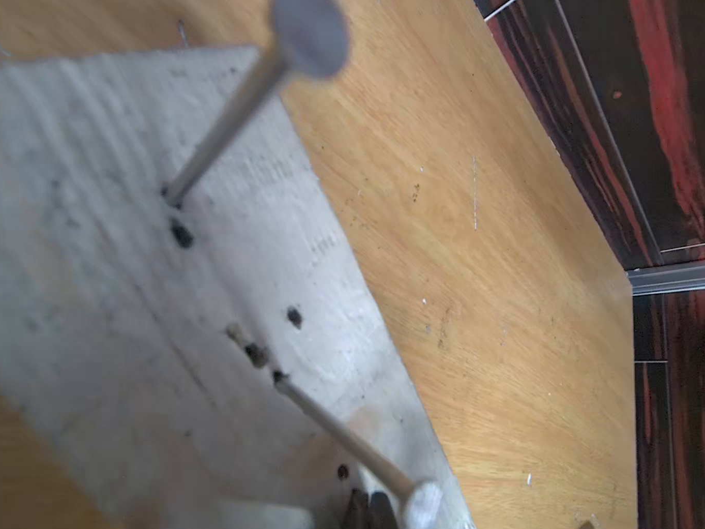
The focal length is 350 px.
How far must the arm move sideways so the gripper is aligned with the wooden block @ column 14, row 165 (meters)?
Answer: Roughly 0.057 m left for the wooden block @ column 14, row 165.
